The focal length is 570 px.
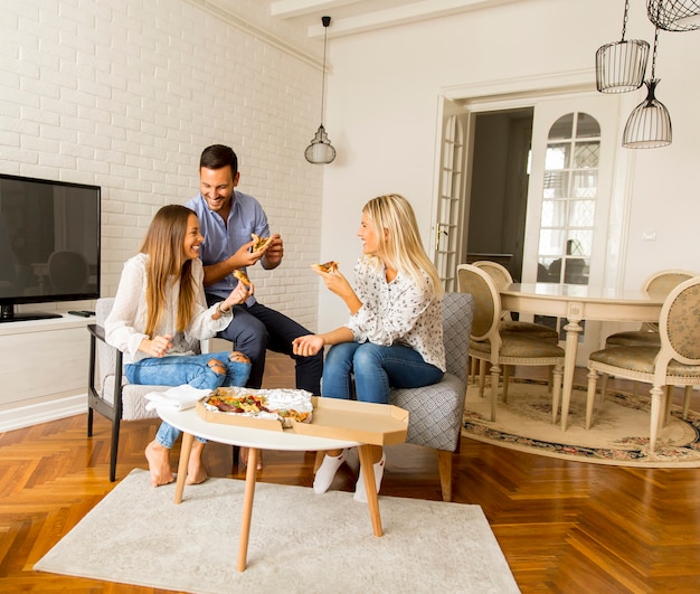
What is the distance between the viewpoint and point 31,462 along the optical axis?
7.68 feet

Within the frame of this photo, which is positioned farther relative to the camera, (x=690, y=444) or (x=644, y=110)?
(x=644, y=110)

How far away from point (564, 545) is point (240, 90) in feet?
13.3

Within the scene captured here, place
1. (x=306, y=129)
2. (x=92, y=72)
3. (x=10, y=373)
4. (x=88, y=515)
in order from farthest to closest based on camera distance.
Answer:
(x=306, y=129), (x=92, y=72), (x=10, y=373), (x=88, y=515)

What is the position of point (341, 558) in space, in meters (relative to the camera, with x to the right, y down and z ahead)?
(-0.02, 0.77, 1.67)

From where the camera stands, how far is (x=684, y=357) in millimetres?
2650

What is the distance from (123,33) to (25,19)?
667mm

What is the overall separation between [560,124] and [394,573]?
415 cm

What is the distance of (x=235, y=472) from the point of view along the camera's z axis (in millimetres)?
2297

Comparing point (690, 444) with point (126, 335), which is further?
point (690, 444)

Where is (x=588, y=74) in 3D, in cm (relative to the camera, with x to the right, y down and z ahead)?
(182, -170, 433)

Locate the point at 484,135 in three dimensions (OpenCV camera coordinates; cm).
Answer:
(174, -208, 733)

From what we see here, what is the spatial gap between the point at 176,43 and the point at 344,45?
1998 millimetres

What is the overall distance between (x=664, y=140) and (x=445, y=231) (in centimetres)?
208

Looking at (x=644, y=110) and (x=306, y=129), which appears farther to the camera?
(x=306, y=129)

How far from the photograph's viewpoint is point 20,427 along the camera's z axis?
2736 mm

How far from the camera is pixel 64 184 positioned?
3.09 metres

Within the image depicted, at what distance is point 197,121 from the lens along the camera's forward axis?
420 centimetres

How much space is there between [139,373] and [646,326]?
312 centimetres

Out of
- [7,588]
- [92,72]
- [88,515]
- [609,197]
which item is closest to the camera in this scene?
[7,588]

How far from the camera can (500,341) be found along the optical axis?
3.01m

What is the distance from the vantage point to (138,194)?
3.76 m

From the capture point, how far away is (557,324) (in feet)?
15.9
